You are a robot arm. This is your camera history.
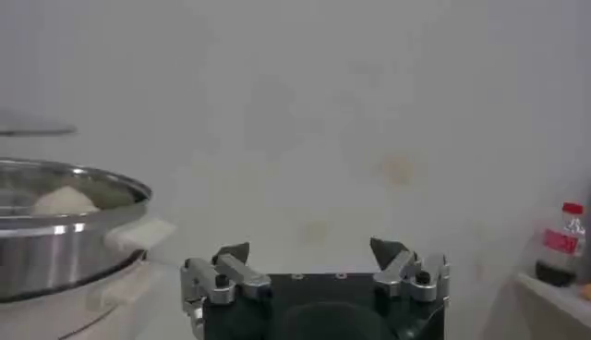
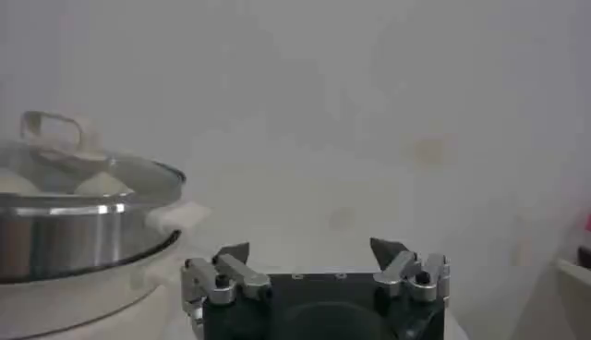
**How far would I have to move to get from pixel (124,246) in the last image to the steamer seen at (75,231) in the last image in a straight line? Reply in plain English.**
47 millimetres or so.

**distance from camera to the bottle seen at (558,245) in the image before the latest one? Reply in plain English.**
Close to 584 millimetres.

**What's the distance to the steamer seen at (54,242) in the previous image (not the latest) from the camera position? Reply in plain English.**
It's roughly 270 millimetres from the lens.

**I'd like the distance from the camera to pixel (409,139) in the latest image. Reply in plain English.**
Pixel (409,139) in the latest image sits about 609 millimetres away.

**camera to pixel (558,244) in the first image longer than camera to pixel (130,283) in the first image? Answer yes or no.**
yes

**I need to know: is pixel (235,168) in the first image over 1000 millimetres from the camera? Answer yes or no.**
no

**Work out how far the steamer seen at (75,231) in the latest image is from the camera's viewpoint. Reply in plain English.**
264 millimetres or so.

